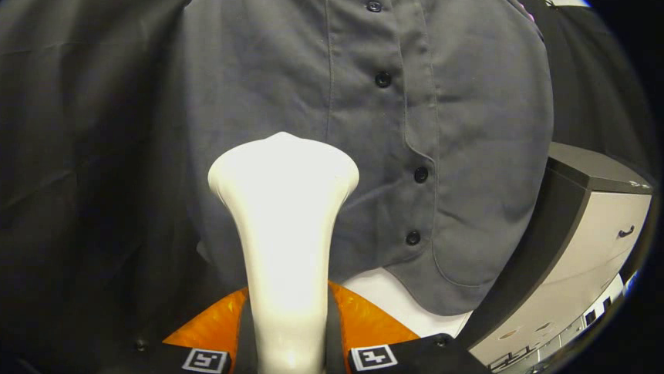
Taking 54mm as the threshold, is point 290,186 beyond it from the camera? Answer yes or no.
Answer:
Yes.
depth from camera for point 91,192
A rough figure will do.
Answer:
421mm.
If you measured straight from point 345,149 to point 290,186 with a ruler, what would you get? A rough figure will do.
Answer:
110mm.
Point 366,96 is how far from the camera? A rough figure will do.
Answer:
218mm.
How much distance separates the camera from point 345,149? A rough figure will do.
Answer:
231mm.
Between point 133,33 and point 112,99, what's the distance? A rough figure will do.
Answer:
287mm.
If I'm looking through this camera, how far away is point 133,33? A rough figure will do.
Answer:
451mm.
